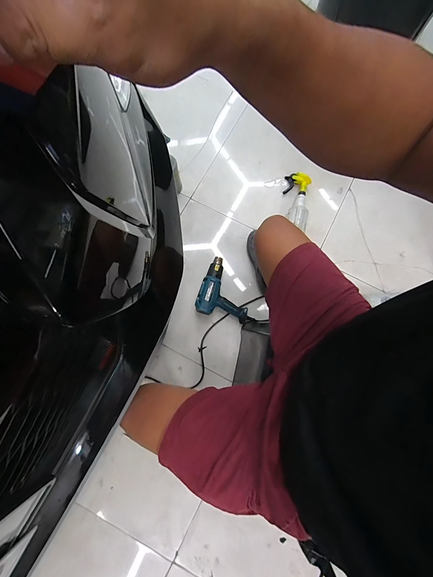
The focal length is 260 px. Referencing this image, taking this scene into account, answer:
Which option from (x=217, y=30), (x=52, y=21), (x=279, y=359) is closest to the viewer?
(x=52, y=21)

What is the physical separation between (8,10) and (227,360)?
973 millimetres

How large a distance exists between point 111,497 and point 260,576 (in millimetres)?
572

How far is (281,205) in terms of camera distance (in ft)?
3.810

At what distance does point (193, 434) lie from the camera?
45.3 cm

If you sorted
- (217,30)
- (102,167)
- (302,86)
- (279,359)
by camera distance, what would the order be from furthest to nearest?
(279,359), (102,167), (302,86), (217,30)

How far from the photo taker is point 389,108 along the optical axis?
208 mm

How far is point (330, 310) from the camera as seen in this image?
1.631ft

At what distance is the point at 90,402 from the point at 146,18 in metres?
0.435

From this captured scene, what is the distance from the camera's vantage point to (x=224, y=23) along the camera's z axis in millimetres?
134

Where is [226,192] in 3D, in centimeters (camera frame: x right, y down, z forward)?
(4.3, -42.2, 117.2)

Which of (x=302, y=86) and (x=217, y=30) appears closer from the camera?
(x=217, y=30)

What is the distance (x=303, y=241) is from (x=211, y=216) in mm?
622

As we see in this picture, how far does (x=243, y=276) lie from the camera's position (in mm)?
1086

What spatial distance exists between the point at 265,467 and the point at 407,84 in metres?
0.487

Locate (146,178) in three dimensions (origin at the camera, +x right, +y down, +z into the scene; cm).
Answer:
(-11.1, -17.3, 42.0)

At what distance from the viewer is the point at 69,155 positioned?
8.29 inches

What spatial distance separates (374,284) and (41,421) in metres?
1.132

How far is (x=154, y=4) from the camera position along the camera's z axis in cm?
11.2

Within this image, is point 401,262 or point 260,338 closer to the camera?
point 260,338

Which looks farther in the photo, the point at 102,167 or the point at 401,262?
the point at 401,262

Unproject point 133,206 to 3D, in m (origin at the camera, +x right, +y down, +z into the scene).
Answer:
(-0.134, -0.132, 0.429)

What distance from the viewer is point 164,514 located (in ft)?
2.928
